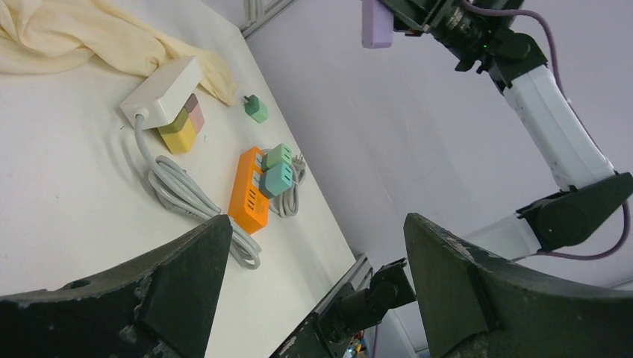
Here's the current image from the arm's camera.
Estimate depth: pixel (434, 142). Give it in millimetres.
798 millimetres

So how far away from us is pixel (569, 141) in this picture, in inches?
17.4 inches

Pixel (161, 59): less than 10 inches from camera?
nope

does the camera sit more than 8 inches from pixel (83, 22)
yep

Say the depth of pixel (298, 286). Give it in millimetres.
511 millimetres

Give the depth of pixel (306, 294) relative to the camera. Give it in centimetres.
51.9 centimetres

